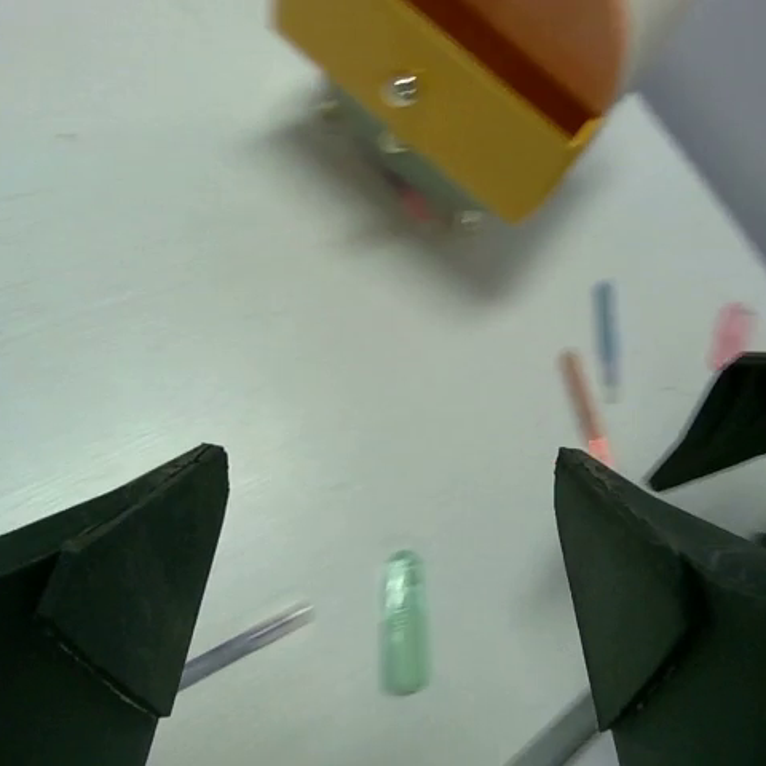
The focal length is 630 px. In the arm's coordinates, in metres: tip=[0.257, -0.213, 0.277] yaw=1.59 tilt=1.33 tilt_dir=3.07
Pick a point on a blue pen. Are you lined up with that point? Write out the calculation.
Blue pen: pixel (607, 332)
Going straight down, the gripper lands at: (250, 590)
Error right in the image ≈ 0.285 m
Error up in the image ≈ 0.231 m
Image right, in the arm's axes = (cos(yaw), sin(yaw)) = (cos(1.59), sin(1.59)) = (-0.019, 1.000)
Image up, in the arm's axes = (-sin(yaw), cos(yaw)) = (-1.000, -0.019)
Move = error right · image right + error up · image up = 0.285 · (-0.019, 1.000) + 0.231 · (-1.000, -0.019) = (-0.236, 0.281) m
Target = tip + move = (0.257, -0.213) + (-0.236, 0.281) = (0.021, 0.068) m
Distance to move = √((-0.236)² + 0.281²) = 0.367 m
Lined up (within 0.02 m)? 0.367 ≥ 0.02, so no
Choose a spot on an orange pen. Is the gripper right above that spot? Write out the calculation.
Orange pen: pixel (583, 402)
Going straight down, the gripper lands at: (250, 590)
Error right in the image ≈ 0.253 m
Error up in the image ≈ 0.159 m
Image right, in the arm's axes = (cos(yaw), sin(yaw)) = (cos(1.59), sin(1.59)) = (-0.019, 1.000)
Image up, in the arm's axes = (-sin(yaw), cos(yaw)) = (-1.000, -0.019)
Move = error right · image right + error up · image up = 0.253 · (-0.019, 1.000) + 0.159 · (-1.000, -0.019) = (-0.164, 0.250) m
Target = tip + move = (0.257, -0.213) + (-0.164, 0.250) = (0.093, 0.037) m
Distance to move = √((-0.164)² + 0.250²) = 0.299 m
Lined up (within 0.02 m)? 0.299 ≥ 0.02, so no
